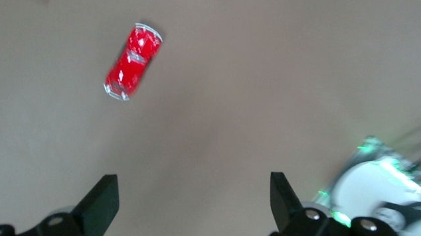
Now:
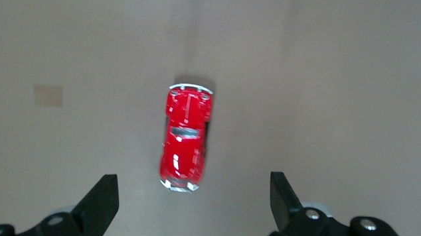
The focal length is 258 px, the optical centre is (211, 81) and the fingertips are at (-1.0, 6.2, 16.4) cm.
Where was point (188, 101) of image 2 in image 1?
[145, 39]
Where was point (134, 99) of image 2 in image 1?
[105, 23]
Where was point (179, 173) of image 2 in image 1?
[120, 83]
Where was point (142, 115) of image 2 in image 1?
[107, 35]
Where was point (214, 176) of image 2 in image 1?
[142, 96]
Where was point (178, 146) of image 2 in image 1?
[126, 65]
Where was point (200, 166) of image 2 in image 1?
[135, 86]
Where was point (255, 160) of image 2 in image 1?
[173, 94]
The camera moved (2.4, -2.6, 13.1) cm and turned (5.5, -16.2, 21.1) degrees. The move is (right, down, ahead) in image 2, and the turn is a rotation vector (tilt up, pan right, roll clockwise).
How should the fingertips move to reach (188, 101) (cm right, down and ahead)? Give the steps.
In image 1: (145, 39)
Lens distortion: small
With the camera's turn undone = (145, 39) rotated by (-5.5, 16.2, -21.1) degrees = (212, 77)
Disparity in x = 212 - 188 = 24 px
Pixels from centre = 212 - 211 = 1 px
Depth = (focal length * move right - pixels from centre * move ahead) / disparity = (258 * 2.4 - 1 * 13.1) / 24 = (619.2 - 13.1) / 24 = 606.1 / 24 = 25.3 cm
Right of the camera = (x - centre x) * depth / focal length = (188 - 211) * 25.3 / 258 = -2.3 cm
Down from the camera = (y - centre y) * depth / focal length = (101 - 81) * 25.3 / 258 = 2.0 cm
From the fingertips = (right, down, depth) - fingertips = (-2.3, 2.0, 25.3) - (-1.0, 6.2, 16.4) = (-1.3, -4.2, 8.9) cm
Between the fingers? no
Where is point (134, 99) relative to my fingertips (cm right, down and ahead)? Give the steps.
In image 1: (105, 23)
Lens distortion: small
With the camera's turn undone = (105, 23) rotated by (-5.5, 16.2, -21.1) degrees = (175, 77)
Disparity in x = 175 - 134 = 41 px
Pixels from centre = 175 - 211 = -36 px
Depth = (focal length * move right - pixels from centre * move ahead) / disparity = (258 * 2.4 - (-36) * 13.1) / 41 = (619.2 - (-471.6)) / 41 = 1090.8 / 41 = 26.6 cm
Right of the camera = (x - centre x) * depth / focal length = (134 - 211) * 26.6 / 258 = -7.9 cm
Down from the camera = (y - centre y) * depth / focal length = (99 - 81) * 26.6 / 258 = 1.9 cm
From the fingertips = (right, down, depth) - fingertips = (-7.9, 1.9, 26.6) - (-1.0, 6.2, 16.4) = (-6.9, -4.3, 10.2) cm
Between the fingers? no
